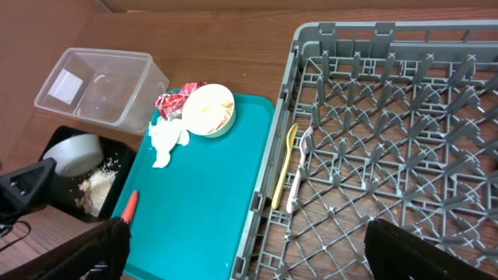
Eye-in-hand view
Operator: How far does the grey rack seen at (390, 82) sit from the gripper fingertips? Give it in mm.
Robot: 385 millimeters
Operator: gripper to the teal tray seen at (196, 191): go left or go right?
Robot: left
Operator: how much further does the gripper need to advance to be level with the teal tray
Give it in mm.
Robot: 353 millimeters
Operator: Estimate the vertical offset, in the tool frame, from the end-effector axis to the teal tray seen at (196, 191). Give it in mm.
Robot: 242 millimeters down
